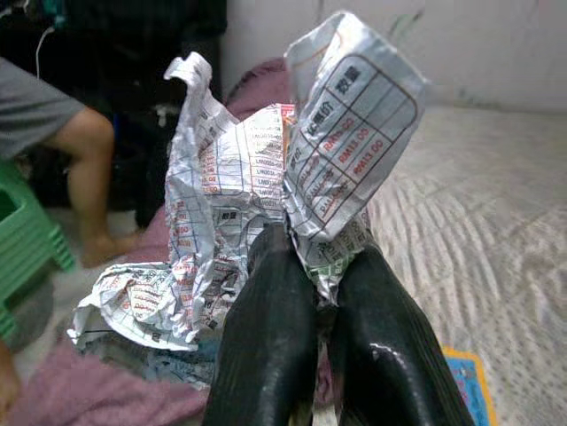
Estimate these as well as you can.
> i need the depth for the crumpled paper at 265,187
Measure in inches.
Around 4.2 in
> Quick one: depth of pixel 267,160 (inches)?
Around 4.3 in
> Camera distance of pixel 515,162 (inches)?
Around 37.8 in
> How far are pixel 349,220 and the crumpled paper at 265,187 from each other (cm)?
Around 4.5 cm
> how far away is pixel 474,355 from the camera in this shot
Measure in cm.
Around 47.8 cm
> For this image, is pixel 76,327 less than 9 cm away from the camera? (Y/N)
N
